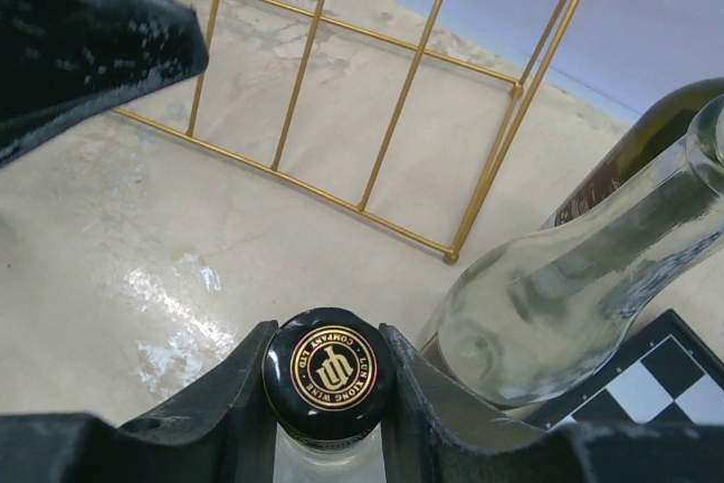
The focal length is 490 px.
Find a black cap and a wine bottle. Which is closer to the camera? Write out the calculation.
Black cap: pixel (326, 363), depth ~ 10.7 cm
Wine bottle: pixel (658, 129), depth ~ 23.8 cm
Comparison: 10.7 < 23.8
Closer: black cap
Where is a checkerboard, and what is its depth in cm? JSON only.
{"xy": [665, 382], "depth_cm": 35.6}
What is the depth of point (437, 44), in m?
0.497
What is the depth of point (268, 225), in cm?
42.3
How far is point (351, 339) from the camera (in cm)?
11.1
